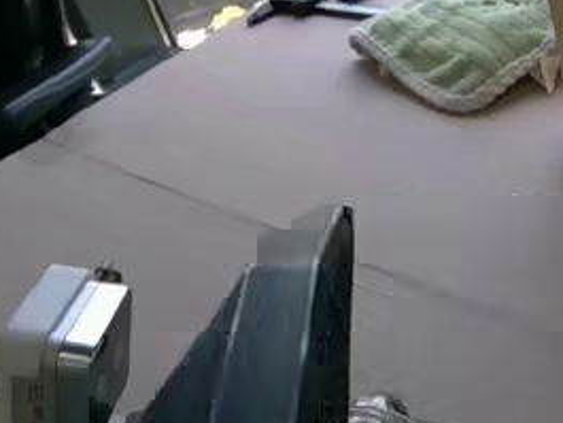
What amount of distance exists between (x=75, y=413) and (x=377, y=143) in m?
0.342

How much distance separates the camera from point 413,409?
0.357 m

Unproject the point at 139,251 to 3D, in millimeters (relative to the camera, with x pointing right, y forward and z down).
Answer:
(-87, 541, 26)

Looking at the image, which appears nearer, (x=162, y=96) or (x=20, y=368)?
(x=20, y=368)

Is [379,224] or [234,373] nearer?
[234,373]

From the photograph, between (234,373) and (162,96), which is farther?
(162,96)

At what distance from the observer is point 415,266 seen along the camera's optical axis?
431 mm

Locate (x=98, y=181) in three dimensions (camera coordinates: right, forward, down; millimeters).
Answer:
(-133, 643, -21)

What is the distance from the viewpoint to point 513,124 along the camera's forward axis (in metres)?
0.503

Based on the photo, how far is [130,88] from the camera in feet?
2.536

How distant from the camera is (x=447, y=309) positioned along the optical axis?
0.397 metres

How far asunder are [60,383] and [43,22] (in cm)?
89.3

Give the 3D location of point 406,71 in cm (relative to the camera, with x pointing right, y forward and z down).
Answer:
(8.4, 55.6, -9.2)

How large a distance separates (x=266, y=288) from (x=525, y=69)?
451 millimetres

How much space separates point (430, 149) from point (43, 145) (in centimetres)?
37.2

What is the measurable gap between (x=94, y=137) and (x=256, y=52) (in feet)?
0.505

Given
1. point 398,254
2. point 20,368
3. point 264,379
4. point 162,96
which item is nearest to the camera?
point 264,379

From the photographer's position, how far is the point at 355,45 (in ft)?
2.071

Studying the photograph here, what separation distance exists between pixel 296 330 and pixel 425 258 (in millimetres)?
370

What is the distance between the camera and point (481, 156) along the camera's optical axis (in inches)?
19.19

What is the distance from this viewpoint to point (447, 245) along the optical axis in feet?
1.431

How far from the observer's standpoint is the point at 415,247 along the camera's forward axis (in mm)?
445

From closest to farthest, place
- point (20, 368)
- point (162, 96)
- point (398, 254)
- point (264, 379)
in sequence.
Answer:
1. point (264, 379)
2. point (20, 368)
3. point (398, 254)
4. point (162, 96)
